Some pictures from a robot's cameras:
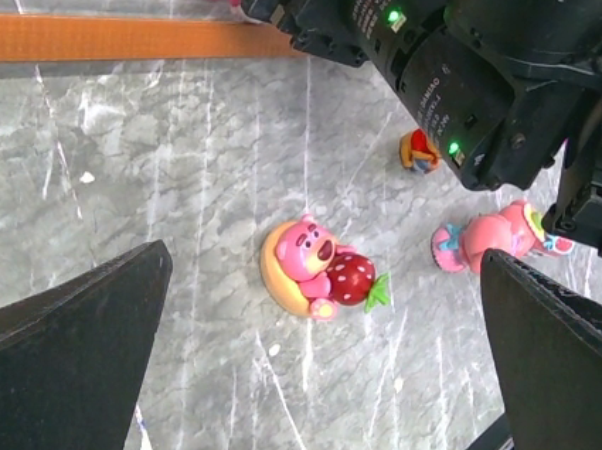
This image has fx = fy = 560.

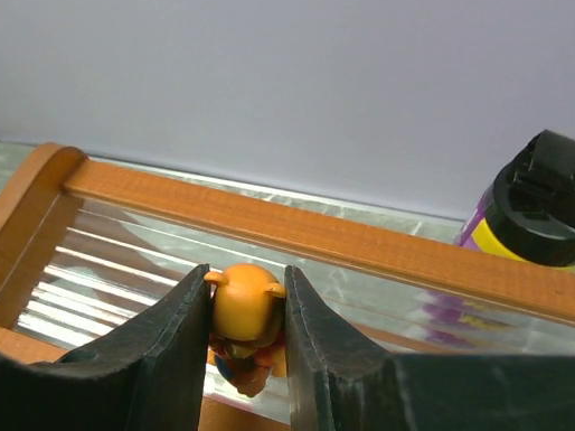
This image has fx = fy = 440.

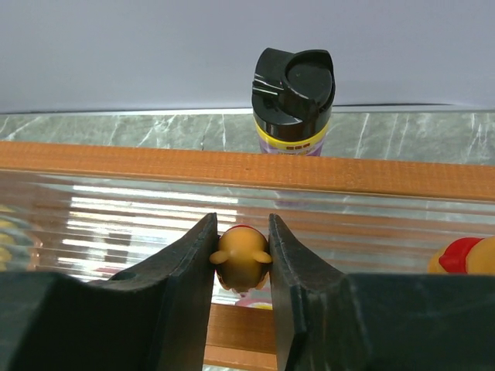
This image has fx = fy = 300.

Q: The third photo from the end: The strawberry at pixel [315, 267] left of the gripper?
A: Yes.
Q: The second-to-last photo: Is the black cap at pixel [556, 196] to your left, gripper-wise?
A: No.
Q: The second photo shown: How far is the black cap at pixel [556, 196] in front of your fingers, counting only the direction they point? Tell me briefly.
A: I'd say 2.7 in.
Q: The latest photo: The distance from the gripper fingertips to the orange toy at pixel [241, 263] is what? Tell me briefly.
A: It measures 1.3 in.
